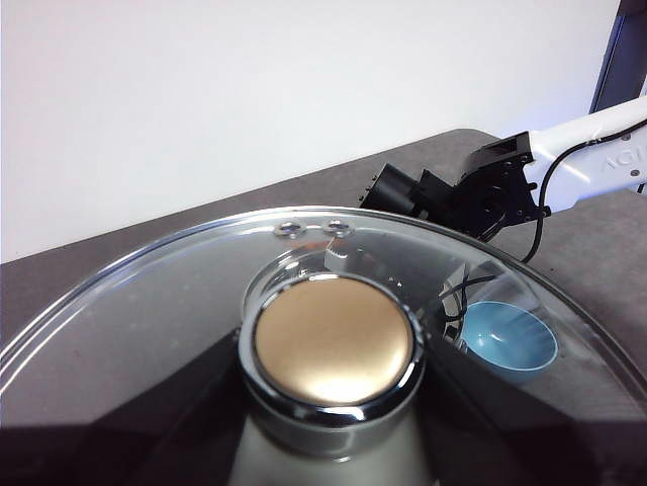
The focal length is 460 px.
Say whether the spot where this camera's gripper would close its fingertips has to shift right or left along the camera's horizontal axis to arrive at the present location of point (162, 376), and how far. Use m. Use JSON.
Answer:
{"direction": "left", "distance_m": 0.057}

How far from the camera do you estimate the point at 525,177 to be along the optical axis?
1.352 feet

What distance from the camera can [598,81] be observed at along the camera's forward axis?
5.158ft

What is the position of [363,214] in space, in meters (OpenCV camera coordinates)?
(0.015, -0.013, 0.207)

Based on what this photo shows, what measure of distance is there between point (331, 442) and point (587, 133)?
392 millimetres

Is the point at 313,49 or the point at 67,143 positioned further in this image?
the point at 313,49

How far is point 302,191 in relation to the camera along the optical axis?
0.987 metres

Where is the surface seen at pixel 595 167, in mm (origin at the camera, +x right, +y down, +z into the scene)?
(228, -66, 397)

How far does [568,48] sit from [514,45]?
27.1cm

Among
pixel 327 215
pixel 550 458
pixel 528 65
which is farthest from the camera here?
pixel 528 65

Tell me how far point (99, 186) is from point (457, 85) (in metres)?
0.879

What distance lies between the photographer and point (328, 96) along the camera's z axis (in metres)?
0.987

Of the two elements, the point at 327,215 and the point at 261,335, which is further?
the point at 327,215

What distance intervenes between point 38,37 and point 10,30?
36 millimetres

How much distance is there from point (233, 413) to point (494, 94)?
135.5 cm

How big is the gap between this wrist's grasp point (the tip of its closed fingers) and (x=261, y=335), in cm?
3.6

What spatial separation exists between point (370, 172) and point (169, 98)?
0.456 meters

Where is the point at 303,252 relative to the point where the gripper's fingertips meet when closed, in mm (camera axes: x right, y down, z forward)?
(-11, -23, 57)

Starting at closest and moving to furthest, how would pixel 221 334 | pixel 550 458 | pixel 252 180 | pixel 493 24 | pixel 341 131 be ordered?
1. pixel 550 458
2. pixel 221 334
3. pixel 252 180
4. pixel 341 131
5. pixel 493 24

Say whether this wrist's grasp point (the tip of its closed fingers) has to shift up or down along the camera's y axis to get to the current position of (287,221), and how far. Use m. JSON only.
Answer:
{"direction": "up", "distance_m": 0.037}

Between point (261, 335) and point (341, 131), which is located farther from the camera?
point (341, 131)

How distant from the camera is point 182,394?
89 millimetres

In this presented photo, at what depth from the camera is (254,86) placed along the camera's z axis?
2.891 ft

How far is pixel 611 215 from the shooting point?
87.4 cm

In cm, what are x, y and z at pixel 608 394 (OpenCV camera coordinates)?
(8.9, 4.9, 14.9)

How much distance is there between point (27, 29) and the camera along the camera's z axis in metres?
0.651

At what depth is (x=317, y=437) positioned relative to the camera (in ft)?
0.298
